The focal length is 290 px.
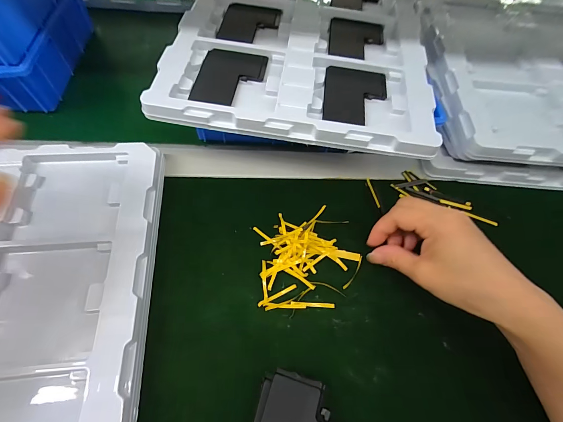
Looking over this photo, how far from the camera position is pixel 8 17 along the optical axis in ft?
0.941

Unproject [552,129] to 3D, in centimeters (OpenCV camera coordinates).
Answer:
(31.3, -9.4, 33.9)

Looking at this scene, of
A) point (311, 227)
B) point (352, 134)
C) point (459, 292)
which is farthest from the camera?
point (311, 227)

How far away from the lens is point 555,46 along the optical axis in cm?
40.5

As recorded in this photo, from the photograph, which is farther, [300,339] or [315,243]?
[315,243]

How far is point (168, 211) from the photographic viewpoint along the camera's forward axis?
304mm

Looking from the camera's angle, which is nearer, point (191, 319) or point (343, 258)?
point (191, 319)

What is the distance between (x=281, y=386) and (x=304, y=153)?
0.245 metres

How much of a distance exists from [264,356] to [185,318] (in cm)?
7.3

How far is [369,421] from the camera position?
0.225m

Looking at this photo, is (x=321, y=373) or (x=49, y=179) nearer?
(x=321, y=373)

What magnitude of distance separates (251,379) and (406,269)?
0.510 ft

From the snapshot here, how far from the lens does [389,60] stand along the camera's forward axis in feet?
1.101

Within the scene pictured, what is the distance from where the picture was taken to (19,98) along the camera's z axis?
13.15 inches

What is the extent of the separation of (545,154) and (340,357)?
0.302 meters

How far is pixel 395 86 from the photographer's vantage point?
0.314m

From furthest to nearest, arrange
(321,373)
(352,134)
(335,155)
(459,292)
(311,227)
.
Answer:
(335,155)
(311,227)
(352,134)
(321,373)
(459,292)

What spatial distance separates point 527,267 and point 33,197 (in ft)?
2.429

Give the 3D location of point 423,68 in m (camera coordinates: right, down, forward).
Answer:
(0.157, -0.157, 0.324)

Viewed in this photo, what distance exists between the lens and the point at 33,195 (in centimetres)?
28.4

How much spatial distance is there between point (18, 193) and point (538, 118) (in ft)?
1.847

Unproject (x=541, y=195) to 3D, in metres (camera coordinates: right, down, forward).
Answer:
(0.443, -0.027, 0.500)

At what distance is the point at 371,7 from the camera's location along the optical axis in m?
0.398
